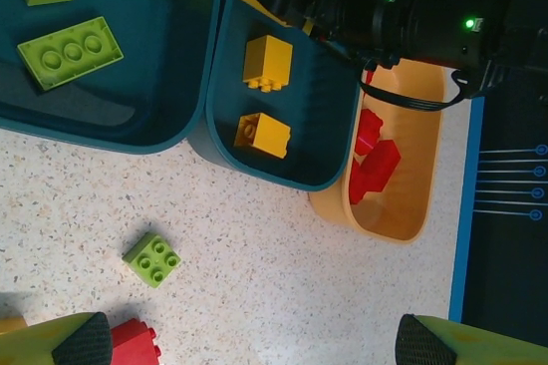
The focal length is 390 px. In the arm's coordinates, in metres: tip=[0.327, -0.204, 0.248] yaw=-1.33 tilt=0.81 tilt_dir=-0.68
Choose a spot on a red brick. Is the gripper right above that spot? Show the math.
Red brick: pixel (132, 354)
Spot straight below the gripper: (44, 235)
Offset right in the image ≈ 0.052 m
Offset up in the image ≈ -0.090 m
Image right, in the arm's axes = (cos(yaw), sin(yaw)) = (cos(-1.33), sin(-1.33)) = (0.238, -0.971)
Image up, in the arm's axes = (-sin(yaw), cos(yaw)) = (0.971, 0.238)
Move = offset right * image right + offset up * image up = 0.052 * (0.238, -0.971) + (-0.090) * (0.971, 0.238) = (-0.075, -0.072) m
Target = tip + move = (0.327, -0.204) + (-0.075, -0.072) = (0.252, -0.276) m
Length of the move = sqrt((-0.075)^2 + (-0.072)^2) = 0.104 m
Lined up (within 0.02 m)? 0.104 >= 0.02, so no
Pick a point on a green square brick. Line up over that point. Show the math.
Green square brick: pixel (153, 258)
Spot straight below the gripper: (44, 235)
Offset right in the image ≈ 0.076 m
Offset up in the image ≈ -0.024 m
Image right, in the arm's axes = (cos(yaw), sin(yaw)) = (cos(-1.33), sin(-1.33)) = (0.238, -0.971)
Image up, in the arm's axes = (-sin(yaw), cos(yaw)) = (0.971, 0.238)
Move = offset right * image right + offset up * image up = 0.076 * (0.238, -0.971) + (-0.024) * (0.971, 0.238) = (-0.005, -0.080) m
Target = tip + move = (0.327, -0.204) + (-0.005, -0.080) = (0.322, -0.284) m
Length of the move = sqrt((-0.005)^2 + (-0.080)^2) = 0.080 m
Lined up before moving (within 0.02 m)? 0.080 >= 0.02, so no
